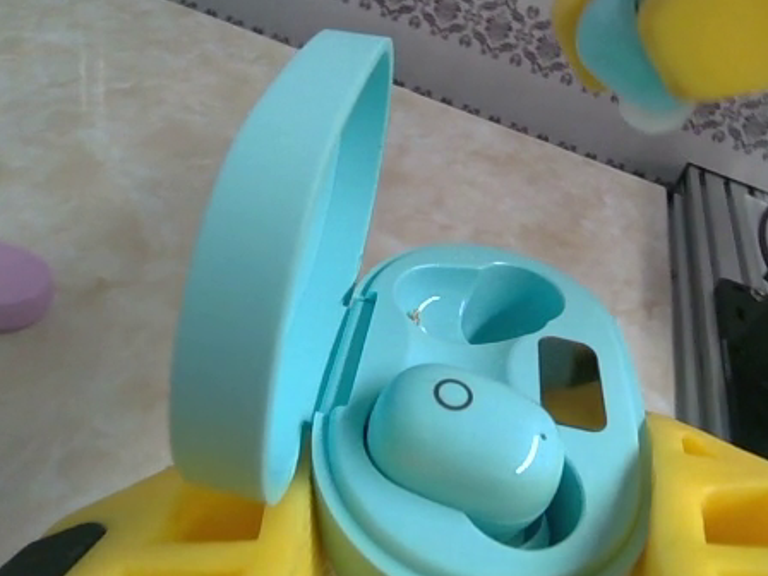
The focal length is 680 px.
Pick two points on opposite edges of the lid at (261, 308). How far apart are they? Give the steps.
Actual size ~ 4.9 cm
Opposite edges: (209, 484), (344, 33)
Size in pixels = sqrt((344 - 209)**2 + (484 - 33)**2) = 471 px
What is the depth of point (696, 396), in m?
0.465
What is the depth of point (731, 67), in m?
0.092
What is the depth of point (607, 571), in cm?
6.7
